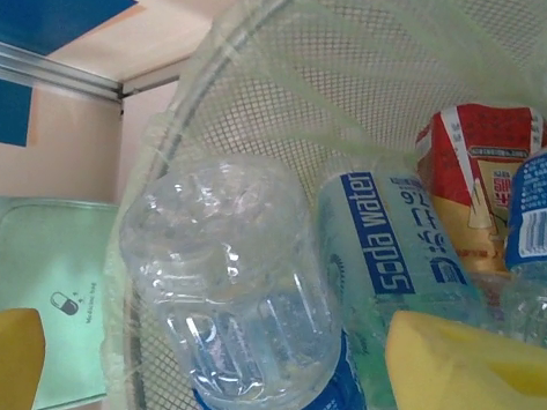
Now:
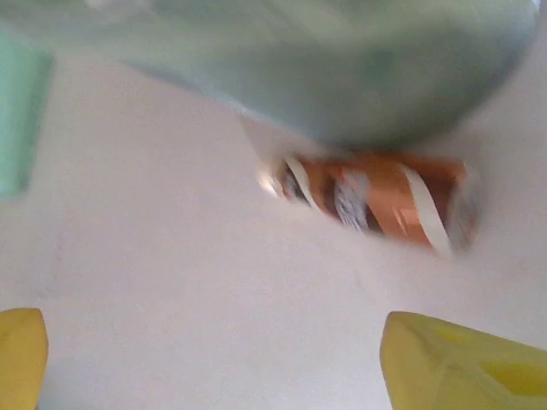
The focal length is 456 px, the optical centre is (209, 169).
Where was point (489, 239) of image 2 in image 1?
out of view
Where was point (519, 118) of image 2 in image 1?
out of view
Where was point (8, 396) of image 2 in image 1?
on the gripper
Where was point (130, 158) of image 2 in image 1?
hidden
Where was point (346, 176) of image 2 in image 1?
out of view
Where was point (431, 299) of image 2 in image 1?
out of view
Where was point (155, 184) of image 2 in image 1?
out of view
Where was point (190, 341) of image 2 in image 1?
out of view
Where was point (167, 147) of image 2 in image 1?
hidden
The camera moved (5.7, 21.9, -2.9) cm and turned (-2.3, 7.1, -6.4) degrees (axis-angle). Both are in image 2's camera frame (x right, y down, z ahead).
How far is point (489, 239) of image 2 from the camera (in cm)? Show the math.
Match in image 1: out of view, so can't triangulate
Depth by eye ≈ 30.1 cm
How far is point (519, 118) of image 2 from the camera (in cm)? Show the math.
Match in image 1: out of view, so can't triangulate
Depth by eye ≈ 30.4 cm
